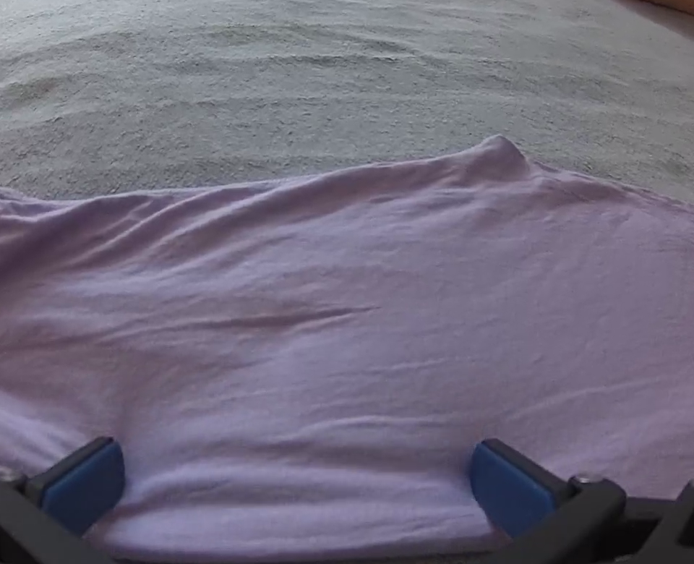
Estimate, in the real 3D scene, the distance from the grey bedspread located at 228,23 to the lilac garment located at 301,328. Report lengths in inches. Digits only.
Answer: 11.6
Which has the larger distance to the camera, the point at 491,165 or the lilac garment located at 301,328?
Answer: point at 491,165
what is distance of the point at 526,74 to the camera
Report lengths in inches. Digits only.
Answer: 14.0
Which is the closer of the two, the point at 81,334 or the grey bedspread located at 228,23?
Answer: point at 81,334
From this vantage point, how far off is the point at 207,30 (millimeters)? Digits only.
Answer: 357
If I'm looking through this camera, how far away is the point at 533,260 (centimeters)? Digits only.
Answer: 21.0
